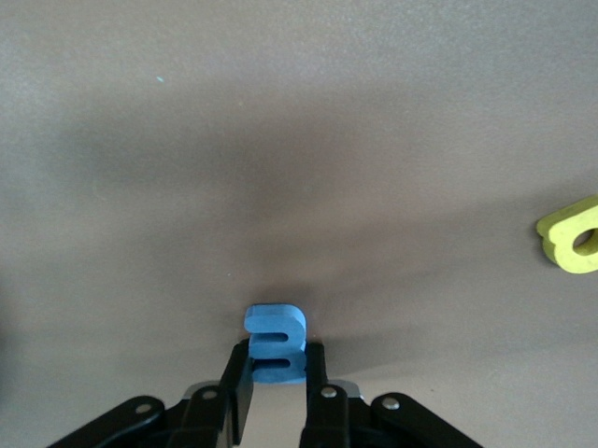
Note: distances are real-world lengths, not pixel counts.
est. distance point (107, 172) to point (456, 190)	121mm
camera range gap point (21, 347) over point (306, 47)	52mm
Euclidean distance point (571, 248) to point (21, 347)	226mm
